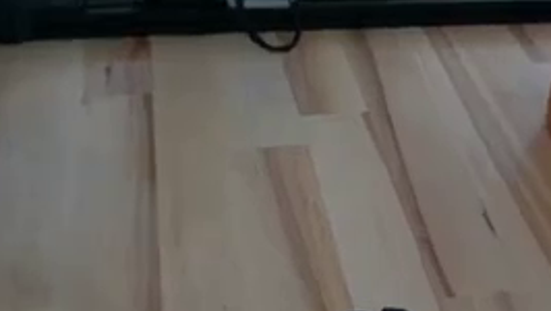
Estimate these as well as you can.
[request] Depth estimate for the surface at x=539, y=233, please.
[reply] 373 millimetres
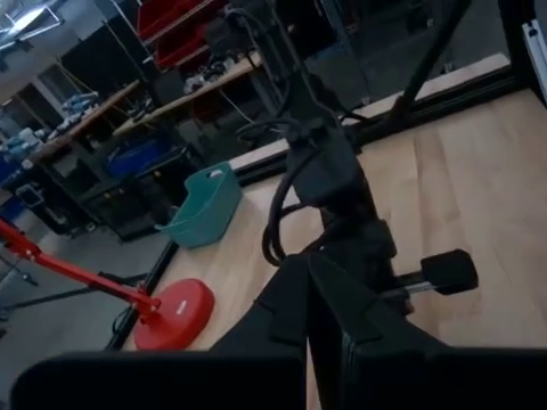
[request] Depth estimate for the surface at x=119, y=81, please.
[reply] 4151 millimetres
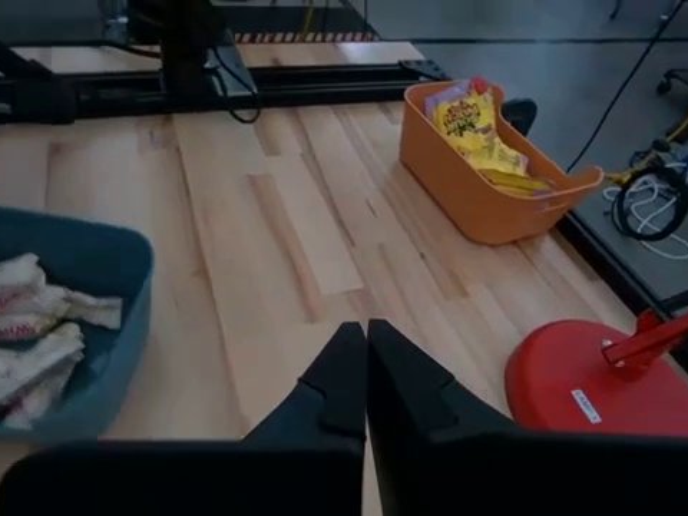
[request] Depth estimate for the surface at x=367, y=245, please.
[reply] 469 millimetres
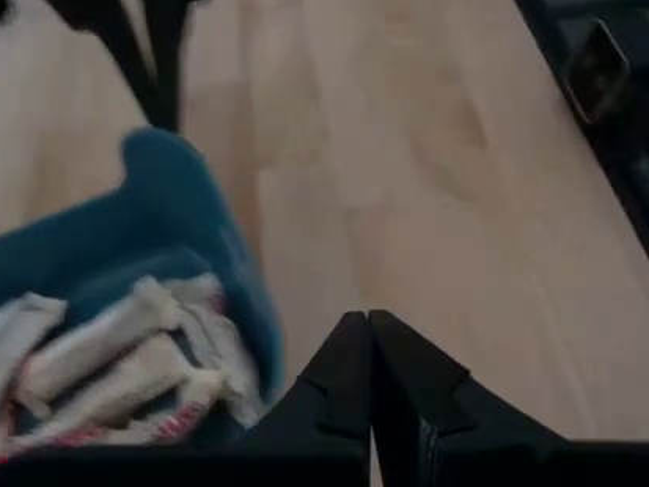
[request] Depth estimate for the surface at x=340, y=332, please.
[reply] 94 millimetres
